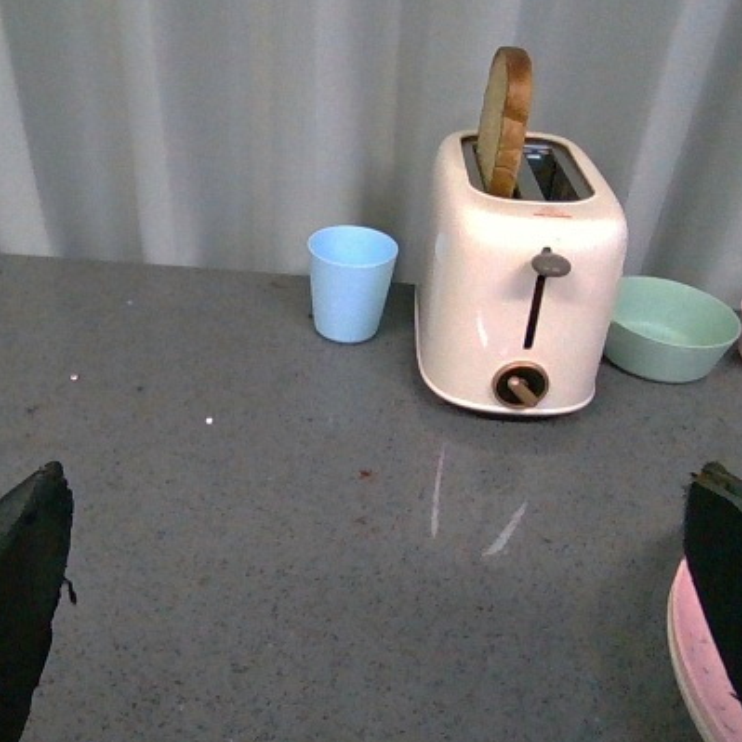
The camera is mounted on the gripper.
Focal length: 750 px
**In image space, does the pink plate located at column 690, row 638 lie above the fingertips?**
No.

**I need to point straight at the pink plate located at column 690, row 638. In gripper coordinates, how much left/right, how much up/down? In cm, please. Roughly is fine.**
Right by 19 cm, down by 26 cm.

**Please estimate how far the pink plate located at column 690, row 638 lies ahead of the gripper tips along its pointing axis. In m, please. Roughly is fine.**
~0.18 m.

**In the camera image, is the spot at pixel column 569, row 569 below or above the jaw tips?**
Below.

